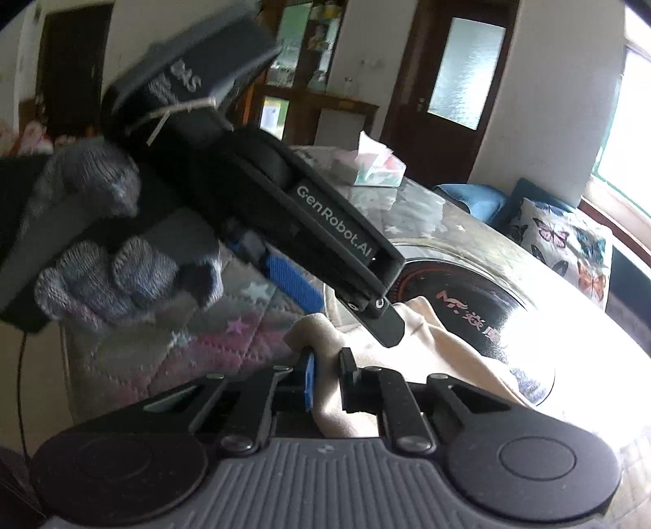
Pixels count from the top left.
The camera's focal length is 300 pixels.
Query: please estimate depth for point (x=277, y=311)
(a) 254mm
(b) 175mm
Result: (a) 254mm
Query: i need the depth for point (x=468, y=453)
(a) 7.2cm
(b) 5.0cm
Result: (b) 5.0cm
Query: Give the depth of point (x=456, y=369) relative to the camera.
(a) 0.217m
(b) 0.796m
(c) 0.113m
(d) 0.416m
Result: (a) 0.217m
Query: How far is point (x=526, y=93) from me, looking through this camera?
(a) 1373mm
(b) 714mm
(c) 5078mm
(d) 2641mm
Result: (a) 1373mm
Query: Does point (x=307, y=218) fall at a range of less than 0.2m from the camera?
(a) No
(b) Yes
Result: (b) Yes
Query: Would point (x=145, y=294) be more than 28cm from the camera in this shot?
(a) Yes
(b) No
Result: (b) No
